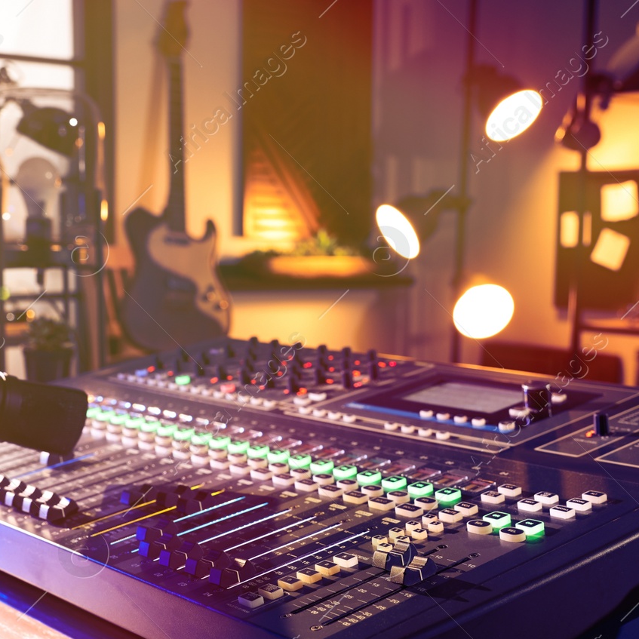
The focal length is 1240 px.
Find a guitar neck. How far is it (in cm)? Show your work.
Position in the image: (176, 145)
Edge pixels: (174, 56), (176, 231)
Size in pixels = √((176 - 174)² + (231 - 56)²) = 175 px
Real size ≈ 41.5 cm
Depth = focal length · real size / size in pixels = 1240 · 41.5 / 175 = 294.1 cm
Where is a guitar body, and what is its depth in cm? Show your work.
Position in the image: (172, 285)
Edge pixels: (158, 216), (185, 343)
Size in pixels = √((185 - 158)² + (343 - 216)²) = 130 px
Real size ≈ 29.7 cm
Depth = focal length · real size / size in pixels = 1240 · 29.7 / 130 = 283.3 cm
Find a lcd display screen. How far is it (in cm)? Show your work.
Position in the image: (467, 397)
Edge pixels: (403, 397), (523, 398)
Size in pixels = √((523 - 403)² + (398 - 397)²) = 120 px
Real size ≈ 11.2 cm
Depth = focal length · real size / size in pixels = 1240 · 11.2 / 120 = 115.7 cm
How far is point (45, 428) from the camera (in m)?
0.976
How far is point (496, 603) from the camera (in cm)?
84.9
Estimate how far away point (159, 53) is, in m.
3.044
